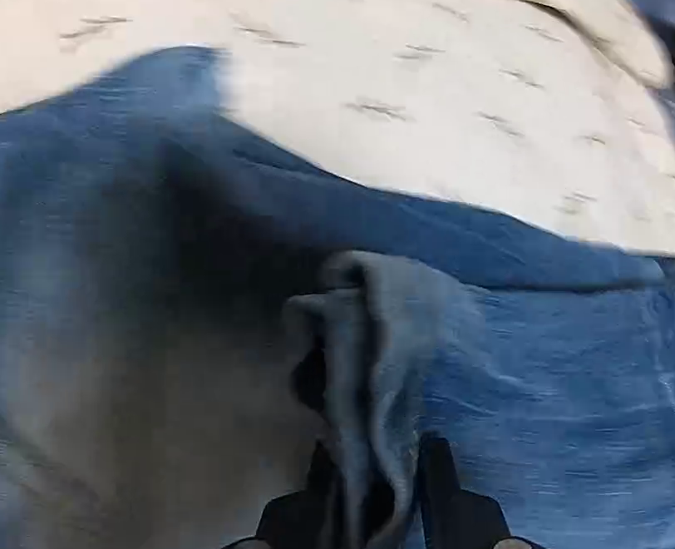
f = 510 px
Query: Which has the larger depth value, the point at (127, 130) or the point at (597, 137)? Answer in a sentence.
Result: The more distant is the point at (597, 137).
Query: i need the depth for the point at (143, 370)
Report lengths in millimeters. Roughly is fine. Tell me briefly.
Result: About 134 millimeters from the camera.
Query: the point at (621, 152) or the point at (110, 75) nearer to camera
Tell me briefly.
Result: The point at (110, 75), I think.
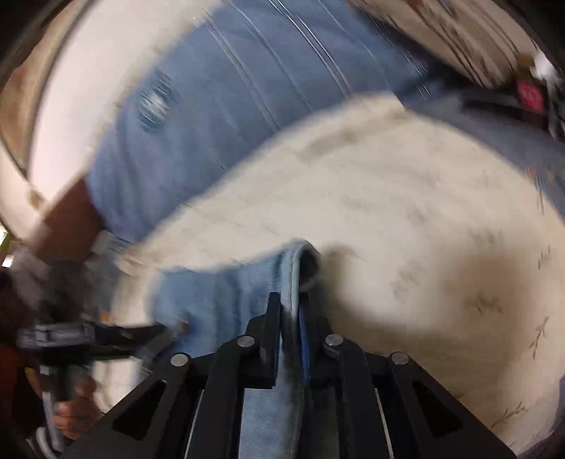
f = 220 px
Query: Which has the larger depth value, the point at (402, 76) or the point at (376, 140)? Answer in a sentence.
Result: The more distant is the point at (402, 76).
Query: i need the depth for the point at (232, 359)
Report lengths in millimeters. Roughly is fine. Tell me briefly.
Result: About 69 millimeters from the camera.
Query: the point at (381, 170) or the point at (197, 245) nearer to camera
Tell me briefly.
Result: The point at (381, 170), I think.
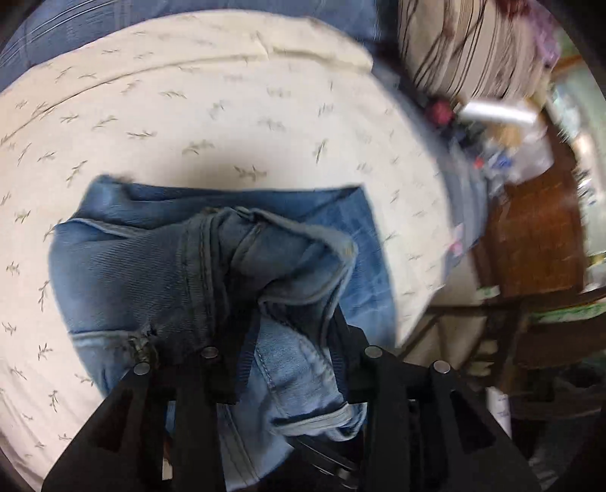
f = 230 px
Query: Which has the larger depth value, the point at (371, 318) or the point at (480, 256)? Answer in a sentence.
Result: The more distant is the point at (480, 256).
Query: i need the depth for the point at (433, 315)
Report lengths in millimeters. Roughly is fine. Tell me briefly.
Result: About 741 millimeters from the camera.
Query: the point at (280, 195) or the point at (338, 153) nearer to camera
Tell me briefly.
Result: The point at (280, 195), I think.
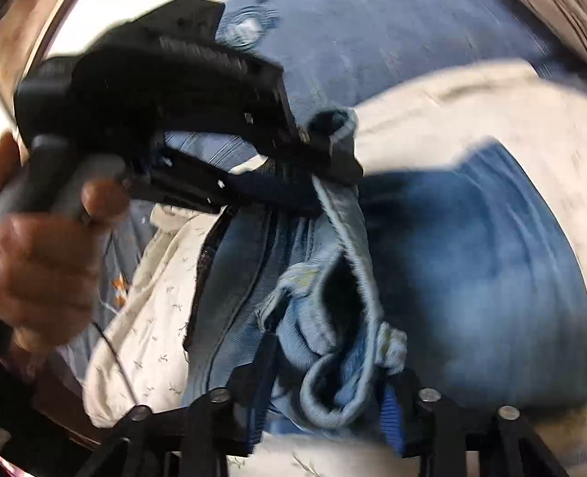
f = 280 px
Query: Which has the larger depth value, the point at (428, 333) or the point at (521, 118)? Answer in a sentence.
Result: The more distant is the point at (521, 118).
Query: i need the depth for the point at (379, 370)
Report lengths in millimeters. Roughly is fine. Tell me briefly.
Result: About 94 millimeters from the camera.
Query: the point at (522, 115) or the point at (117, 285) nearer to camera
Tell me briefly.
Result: The point at (522, 115), I think.
